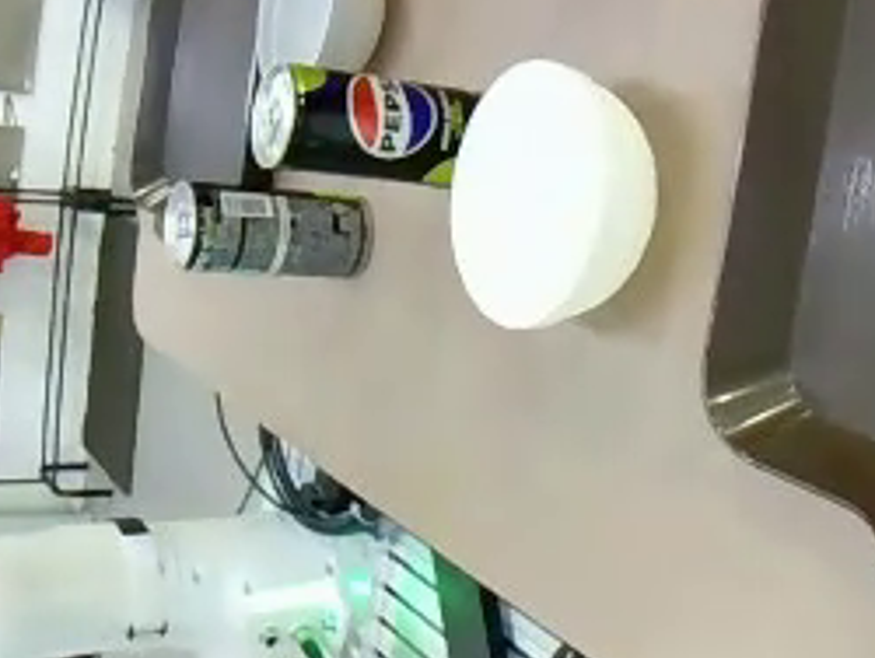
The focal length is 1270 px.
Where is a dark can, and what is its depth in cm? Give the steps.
Position in the image: (313, 120)
Endpoints: (357, 173), (367, 75)
Size in the image = sqrt((367 - 357)^2 + (173 - 75)^2) = 99 px
Real size: about 4.7 cm
Depth = focal length * real size / size in the image = 1270 * 4.7 / 99 = 60.3 cm
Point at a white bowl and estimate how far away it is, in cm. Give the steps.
Position in the image: (554, 194)
Endpoints: (554, 64), (554, 323)
Size in the image = 323 - 64 = 259 px
Real size: about 10.6 cm
Depth = focal length * real size / size in the image = 1270 * 10.6 / 259 = 52.0 cm
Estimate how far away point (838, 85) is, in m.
0.439
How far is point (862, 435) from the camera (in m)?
0.432
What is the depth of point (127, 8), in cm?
406.2
